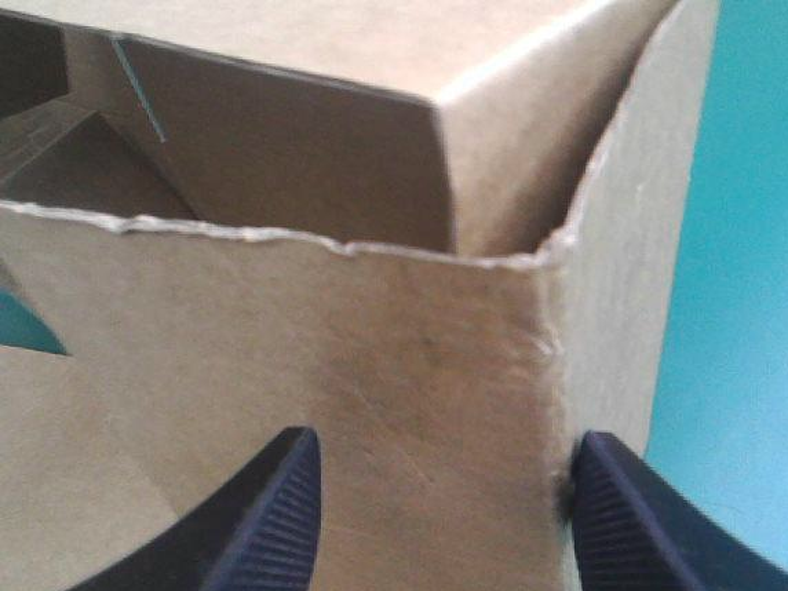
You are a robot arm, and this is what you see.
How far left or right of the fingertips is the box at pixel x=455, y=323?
Right by 0.1 centimetres.
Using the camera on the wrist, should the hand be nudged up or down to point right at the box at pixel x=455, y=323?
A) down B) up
B) up
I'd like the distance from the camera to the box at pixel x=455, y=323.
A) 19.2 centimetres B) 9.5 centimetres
B) 9.5 centimetres
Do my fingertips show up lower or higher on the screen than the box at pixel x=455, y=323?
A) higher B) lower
B) lower
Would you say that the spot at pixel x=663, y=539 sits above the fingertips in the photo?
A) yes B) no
B) no
